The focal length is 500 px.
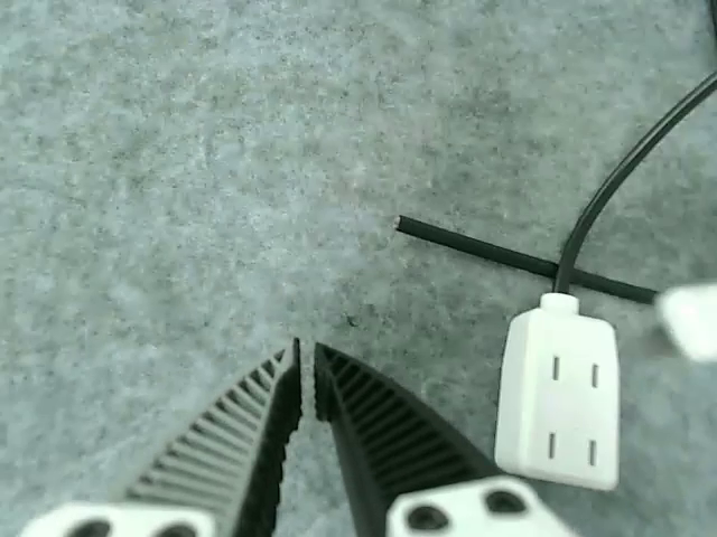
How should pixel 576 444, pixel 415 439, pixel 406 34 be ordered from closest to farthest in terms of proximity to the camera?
pixel 415 439, pixel 576 444, pixel 406 34

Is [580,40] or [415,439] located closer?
[415,439]

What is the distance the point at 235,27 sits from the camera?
182 mm

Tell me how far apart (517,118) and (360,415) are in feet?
0.443

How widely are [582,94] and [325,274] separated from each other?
0.383 ft

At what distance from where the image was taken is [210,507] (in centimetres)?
7.1

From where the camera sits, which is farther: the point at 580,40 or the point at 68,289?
the point at 580,40

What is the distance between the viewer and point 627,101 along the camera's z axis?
0.189 metres

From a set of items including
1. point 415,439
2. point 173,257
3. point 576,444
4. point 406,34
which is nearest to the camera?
point 415,439

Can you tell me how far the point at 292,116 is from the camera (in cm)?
17.8

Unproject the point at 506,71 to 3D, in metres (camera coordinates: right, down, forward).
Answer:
(0.055, -0.073, 0.187)

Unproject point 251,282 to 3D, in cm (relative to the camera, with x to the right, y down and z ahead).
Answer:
(-3.4, 0.5, 16.6)

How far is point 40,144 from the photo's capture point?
168 millimetres

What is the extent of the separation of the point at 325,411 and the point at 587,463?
81 millimetres

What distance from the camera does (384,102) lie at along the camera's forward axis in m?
0.181

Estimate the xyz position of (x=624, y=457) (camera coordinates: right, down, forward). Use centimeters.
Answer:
(8.6, 6.1, 16.4)

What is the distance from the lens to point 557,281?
17.0cm

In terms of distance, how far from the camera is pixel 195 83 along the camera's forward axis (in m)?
0.177

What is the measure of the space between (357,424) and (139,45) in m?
0.157

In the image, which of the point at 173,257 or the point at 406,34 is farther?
the point at 406,34

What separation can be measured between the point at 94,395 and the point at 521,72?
0.599ft

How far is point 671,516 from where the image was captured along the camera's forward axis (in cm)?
16.1

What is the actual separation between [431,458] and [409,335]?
86 millimetres
